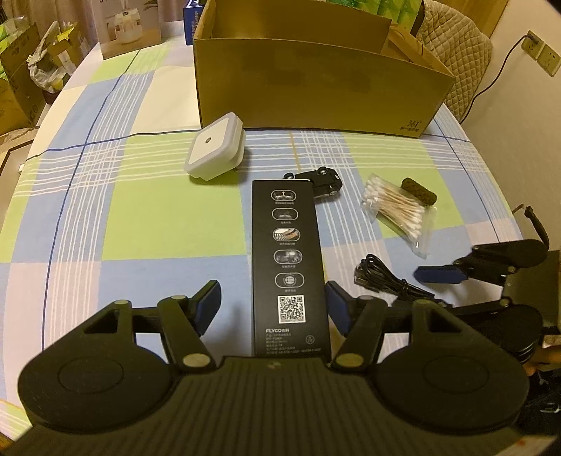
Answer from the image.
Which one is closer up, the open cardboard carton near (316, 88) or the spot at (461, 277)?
spot at (461, 277)
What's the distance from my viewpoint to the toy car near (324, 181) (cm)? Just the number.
27
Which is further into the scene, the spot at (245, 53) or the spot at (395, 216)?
spot at (395, 216)
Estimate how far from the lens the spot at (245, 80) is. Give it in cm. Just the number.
25
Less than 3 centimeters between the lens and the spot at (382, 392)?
nope
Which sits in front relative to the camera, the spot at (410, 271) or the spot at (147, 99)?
spot at (410, 271)
